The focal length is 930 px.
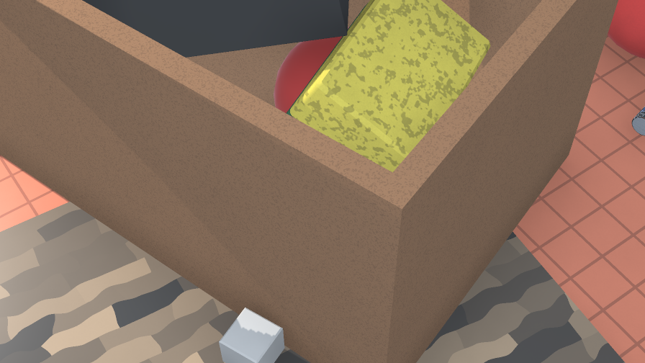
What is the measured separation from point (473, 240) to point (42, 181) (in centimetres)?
25.7

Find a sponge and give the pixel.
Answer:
[391, 78]

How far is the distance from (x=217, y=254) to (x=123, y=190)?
0.06 metres

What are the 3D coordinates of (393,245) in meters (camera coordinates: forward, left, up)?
(0.344, -0.026, -0.024)

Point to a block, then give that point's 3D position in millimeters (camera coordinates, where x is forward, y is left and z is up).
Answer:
(252,340), at (457, 35, -78)

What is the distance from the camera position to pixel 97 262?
51.2cm

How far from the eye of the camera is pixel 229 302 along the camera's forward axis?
0.49 m

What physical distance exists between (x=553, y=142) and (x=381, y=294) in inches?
6.66

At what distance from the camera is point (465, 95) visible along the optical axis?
1.166 feet

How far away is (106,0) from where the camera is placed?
0.45 metres

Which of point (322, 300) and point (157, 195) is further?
point (157, 195)

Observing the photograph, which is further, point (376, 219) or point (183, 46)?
point (183, 46)

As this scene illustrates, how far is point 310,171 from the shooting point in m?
0.34

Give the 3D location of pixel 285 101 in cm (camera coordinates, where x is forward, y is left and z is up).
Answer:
(50.7, 2.0, 4.3)

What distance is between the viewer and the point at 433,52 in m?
0.46

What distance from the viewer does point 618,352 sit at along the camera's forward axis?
1.573 ft

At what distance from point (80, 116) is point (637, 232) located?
1.019 feet

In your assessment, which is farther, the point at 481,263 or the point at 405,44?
the point at 481,263

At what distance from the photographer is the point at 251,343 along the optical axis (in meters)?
0.46
